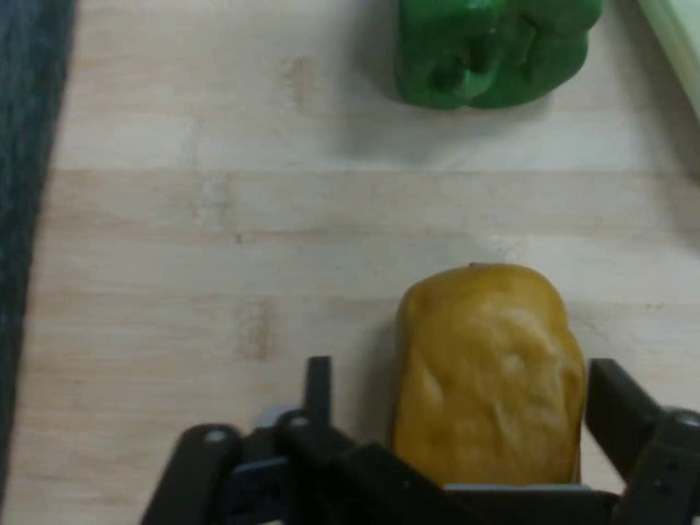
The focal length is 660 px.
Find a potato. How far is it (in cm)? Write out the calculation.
Pixel: (486, 329)
Edges: (398, 374), (585, 374)
Size in the image = 585 − 398 = 187 px
Physical size ≈ 4.7 cm
Depth = focal length × physical size / size in the image = 660 × 4.7 / 187 = 16.6 cm
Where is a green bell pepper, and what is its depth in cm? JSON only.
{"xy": [492, 49], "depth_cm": 20.6}
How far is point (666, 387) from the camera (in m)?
0.22
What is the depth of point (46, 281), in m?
0.24
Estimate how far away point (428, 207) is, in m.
0.24
